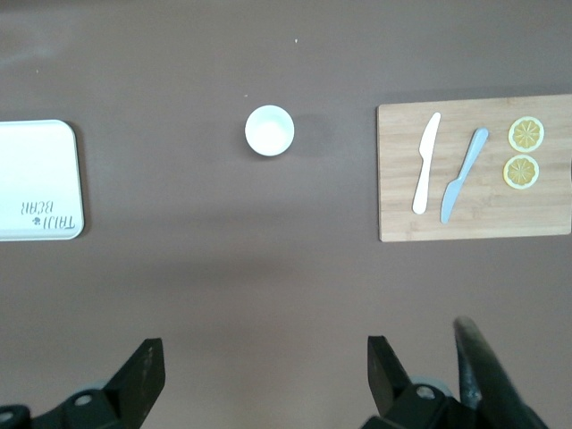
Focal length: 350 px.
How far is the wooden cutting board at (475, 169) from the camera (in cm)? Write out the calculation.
True size ≈ 23.9 cm
Opposite edges: (473, 99), (478, 237)
Size in the image = √((478 - 473)² + (237 - 99)²) = 138 px
Distance = focal length · true size / size in the image = 350 · 23.9 / 138 = 60.6 cm
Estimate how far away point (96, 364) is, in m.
0.69
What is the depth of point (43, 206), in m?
0.65
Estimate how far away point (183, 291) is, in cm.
65.9
